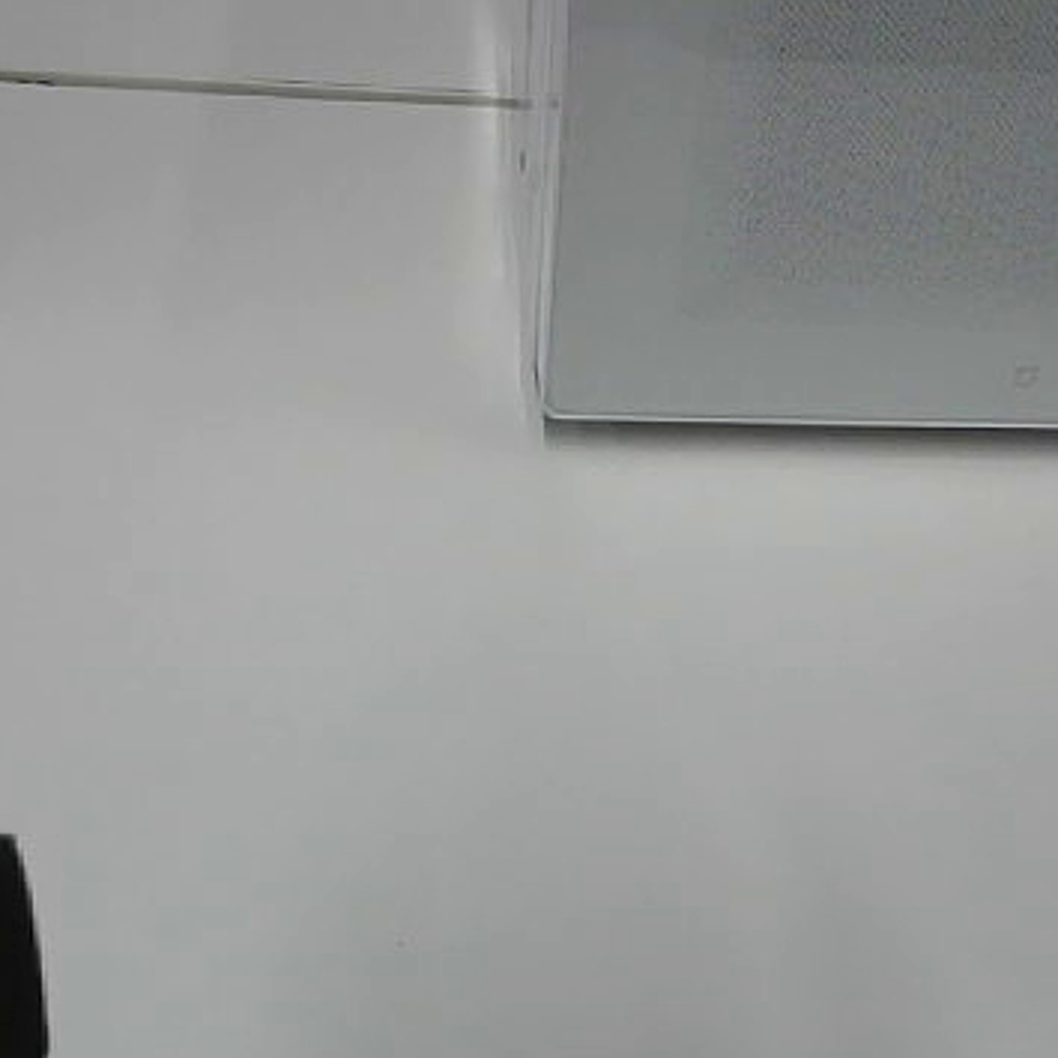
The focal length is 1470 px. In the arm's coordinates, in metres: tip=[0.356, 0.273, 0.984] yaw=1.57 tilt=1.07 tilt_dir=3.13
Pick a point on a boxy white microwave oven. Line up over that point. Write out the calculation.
Boxy white microwave oven: at (877, 162)
Going straight down, the gripper lands: below the picture
Gap right in the picture ≈ 0.082 m
Gap up in the picture ≈ 0.321 m
Picture right, in the arm's axes = (cos(yaw), sin(yaw)) = (cos(1.57), sin(1.57)) = (0.001, 1.000)
Picture up, in the arm's axes = (-sin(yaw), cos(yaw)) = (-1.000, 0.001)
Move = gap right × picture right + gap up × picture up = 0.082 × (0.001, 1.000) + 0.321 × (-1.000, 0.001) = (-0.321, 0.082) m
New position = tip + move = (0.356, 0.273) + (-0.321, 0.082) = (0.035, 0.355) m
Length of the move = √((-0.321)² + 0.082²) = 0.331 m
Already lined up (within 0.02 m)? 0.331 ≥ 0.02, so no
